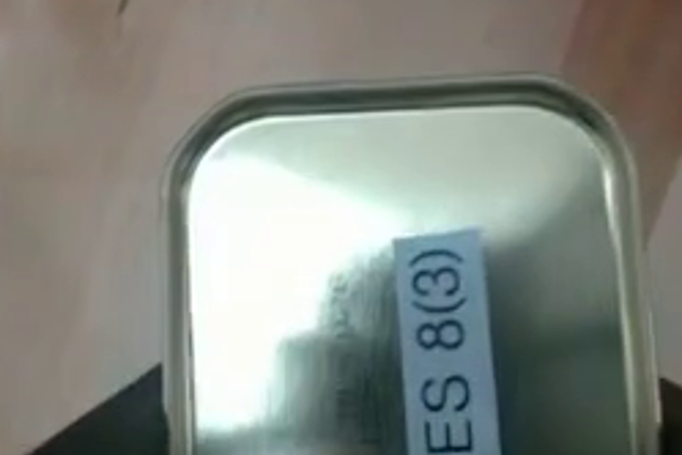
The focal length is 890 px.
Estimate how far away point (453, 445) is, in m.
0.084
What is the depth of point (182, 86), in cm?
17.9
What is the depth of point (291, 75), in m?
0.177
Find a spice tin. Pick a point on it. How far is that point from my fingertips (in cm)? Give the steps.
Where the fingertips would meet: at (402, 399), depth ≈ 11.0 cm
Spice tin: at (414, 426), depth ≈ 8.5 cm
Ahead = object depth − fingertip depth = 8.5 − 11.0 = -2.5 cm
Right of the fingertips ≈ -0.1 cm
Down from the fingertips ≈ -0.2 cm
Total distance = √(ahead² + right² + down²) = √((-2.5)² + (-0.1)² + (-0.2)²) = 2.5 cm
